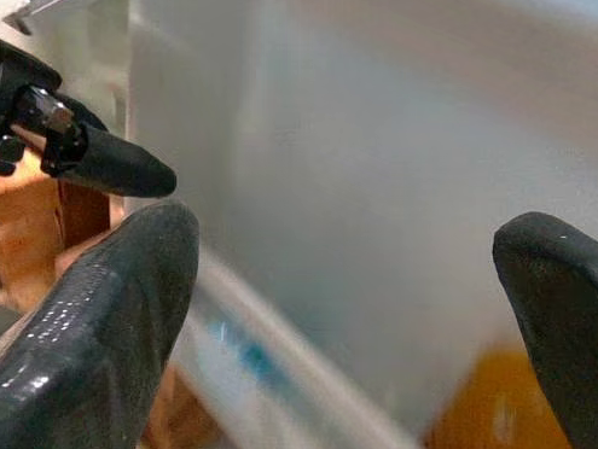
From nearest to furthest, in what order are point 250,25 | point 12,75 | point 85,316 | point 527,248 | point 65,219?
point 85,316, point 527,248, point 12,75, point 250,25, point 65,219

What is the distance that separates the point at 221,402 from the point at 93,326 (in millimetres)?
319

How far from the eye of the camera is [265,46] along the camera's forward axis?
319 mm

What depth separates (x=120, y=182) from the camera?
0.948ft

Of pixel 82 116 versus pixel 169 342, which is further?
pixel 82 116

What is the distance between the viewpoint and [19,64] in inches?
9.34

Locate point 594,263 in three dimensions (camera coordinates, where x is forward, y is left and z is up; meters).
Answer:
(0.071, -0.044, -0.006)

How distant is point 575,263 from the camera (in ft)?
0.241

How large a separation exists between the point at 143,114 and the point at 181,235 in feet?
0.929

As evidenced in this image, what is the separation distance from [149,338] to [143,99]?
299mm

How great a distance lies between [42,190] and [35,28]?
0.576m

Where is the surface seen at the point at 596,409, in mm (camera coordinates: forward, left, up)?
(69, -42, -26)

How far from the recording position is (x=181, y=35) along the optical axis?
33.0 cm

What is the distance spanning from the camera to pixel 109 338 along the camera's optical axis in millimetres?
64

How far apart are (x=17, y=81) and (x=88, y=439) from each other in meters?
0.230

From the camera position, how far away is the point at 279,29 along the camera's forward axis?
301mm

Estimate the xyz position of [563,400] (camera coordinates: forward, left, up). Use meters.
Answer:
(0.078, -0.043, -0.028)

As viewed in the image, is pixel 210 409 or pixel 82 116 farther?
pixel 210 409

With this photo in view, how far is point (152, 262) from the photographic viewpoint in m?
0.079

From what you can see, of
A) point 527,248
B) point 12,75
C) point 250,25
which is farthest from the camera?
point 250,25

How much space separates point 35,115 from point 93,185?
0.048 m

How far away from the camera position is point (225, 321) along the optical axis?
0.348 m

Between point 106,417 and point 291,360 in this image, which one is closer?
point 106,417
